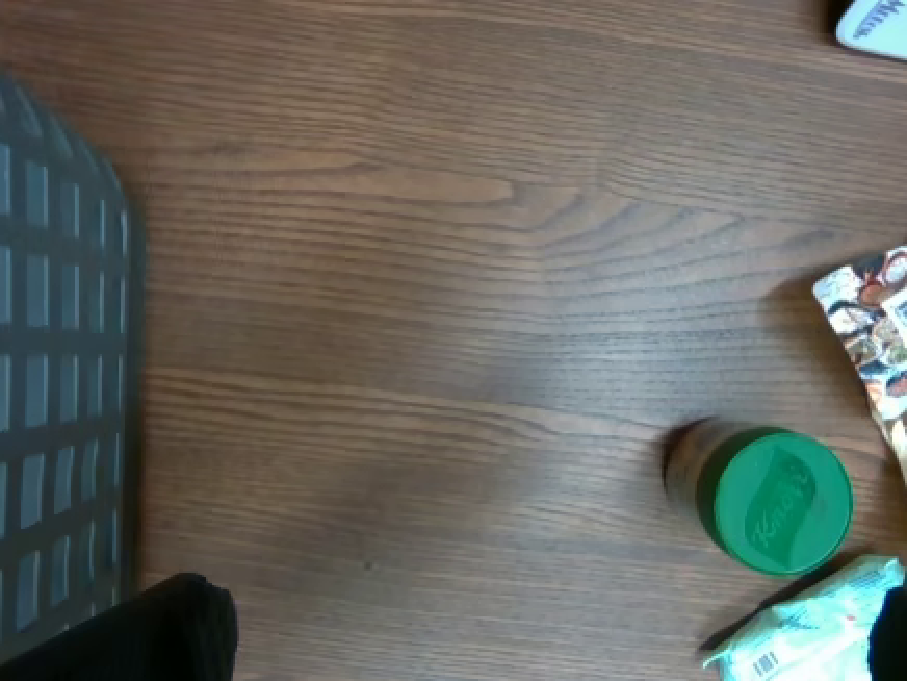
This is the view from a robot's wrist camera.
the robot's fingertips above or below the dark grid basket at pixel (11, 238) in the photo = Below
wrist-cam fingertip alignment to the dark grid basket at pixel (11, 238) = Left 17.8 cm / up 1.6 cm
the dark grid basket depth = 22.1 cm
